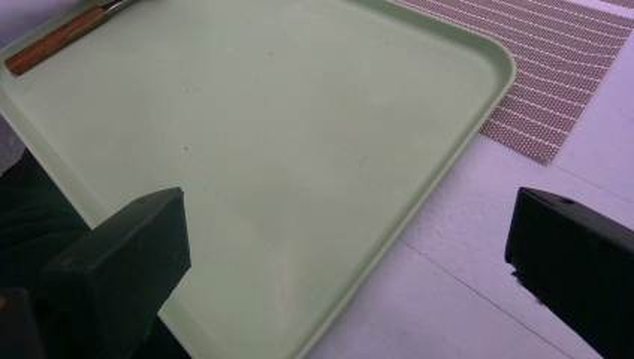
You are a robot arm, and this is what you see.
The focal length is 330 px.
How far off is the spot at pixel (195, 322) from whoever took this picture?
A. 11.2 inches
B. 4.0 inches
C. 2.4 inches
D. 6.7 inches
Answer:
D.
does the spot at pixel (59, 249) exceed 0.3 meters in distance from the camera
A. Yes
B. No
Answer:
B.
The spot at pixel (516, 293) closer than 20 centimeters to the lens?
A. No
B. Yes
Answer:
B.
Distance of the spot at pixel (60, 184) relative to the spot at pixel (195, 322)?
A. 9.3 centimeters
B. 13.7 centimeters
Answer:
B.
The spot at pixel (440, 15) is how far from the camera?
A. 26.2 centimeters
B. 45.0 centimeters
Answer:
A.
